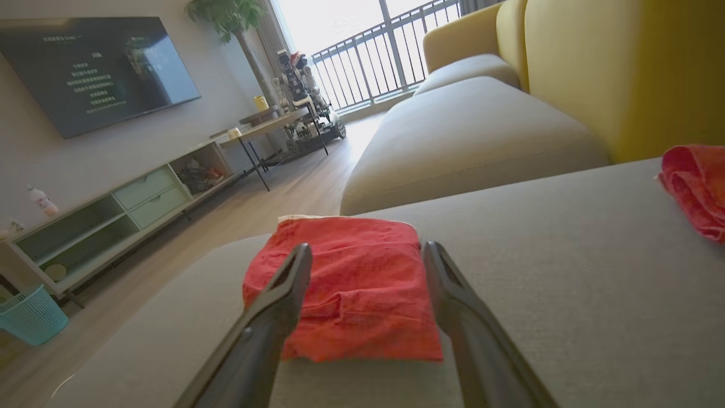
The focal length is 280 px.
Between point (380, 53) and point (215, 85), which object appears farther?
point (380, 53)

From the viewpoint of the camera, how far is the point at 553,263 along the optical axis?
0.225 meters

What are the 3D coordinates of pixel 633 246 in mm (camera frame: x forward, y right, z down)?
(211, 212, 15)

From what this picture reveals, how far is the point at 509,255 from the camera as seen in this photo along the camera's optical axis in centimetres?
25.0

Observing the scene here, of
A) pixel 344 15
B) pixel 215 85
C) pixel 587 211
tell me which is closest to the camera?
pixel 587 211

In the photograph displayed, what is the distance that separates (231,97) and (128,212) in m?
1.901

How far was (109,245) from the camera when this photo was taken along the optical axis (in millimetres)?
1848

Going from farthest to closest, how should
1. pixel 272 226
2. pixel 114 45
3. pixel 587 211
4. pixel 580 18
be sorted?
pixel 114 45 > pixel 272 226 > pixel 580 18 > pixel 587 211

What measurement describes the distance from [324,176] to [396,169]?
5.020 ft

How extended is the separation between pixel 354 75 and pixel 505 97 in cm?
352.7

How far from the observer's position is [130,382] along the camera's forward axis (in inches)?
11.69

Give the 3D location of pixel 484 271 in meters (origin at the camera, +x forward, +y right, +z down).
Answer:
(0.243, 0.106, 0.039)

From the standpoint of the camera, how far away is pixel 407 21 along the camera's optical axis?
337.0 cm

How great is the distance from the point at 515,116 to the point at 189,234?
2171 mm

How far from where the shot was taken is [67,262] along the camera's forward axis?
5.472ft

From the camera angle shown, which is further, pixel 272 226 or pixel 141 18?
pixel 141 18

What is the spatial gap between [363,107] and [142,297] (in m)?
3.346

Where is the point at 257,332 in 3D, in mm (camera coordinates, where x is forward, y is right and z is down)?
(72, -27, 27)

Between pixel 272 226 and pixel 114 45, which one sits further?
pixel 114 45

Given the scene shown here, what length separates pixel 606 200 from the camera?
0.879 ft

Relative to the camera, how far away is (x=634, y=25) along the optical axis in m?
0.396

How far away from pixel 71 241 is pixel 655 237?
2.472m

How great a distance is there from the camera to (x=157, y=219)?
1.974 metres
